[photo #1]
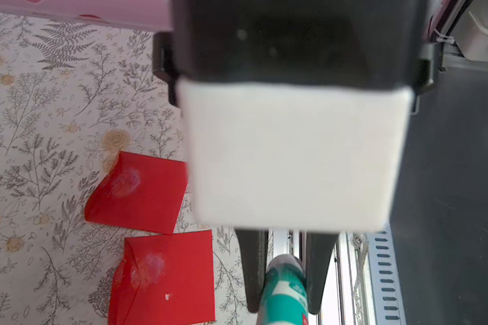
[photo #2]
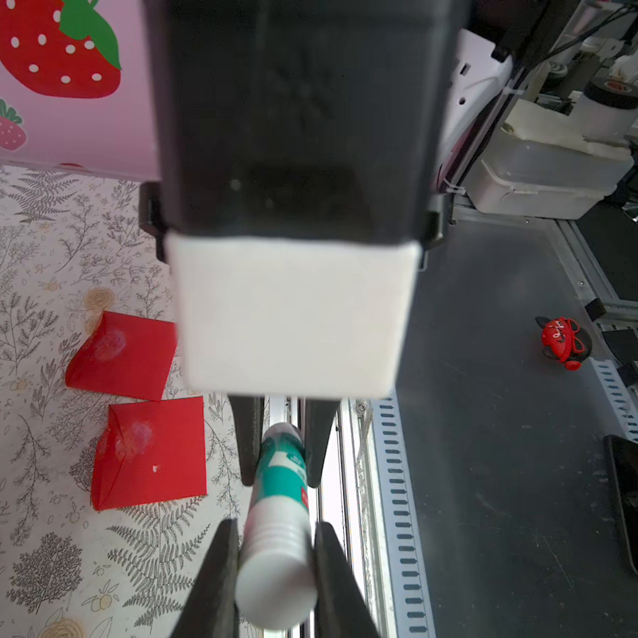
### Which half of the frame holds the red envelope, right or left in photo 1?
left

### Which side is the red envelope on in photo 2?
left

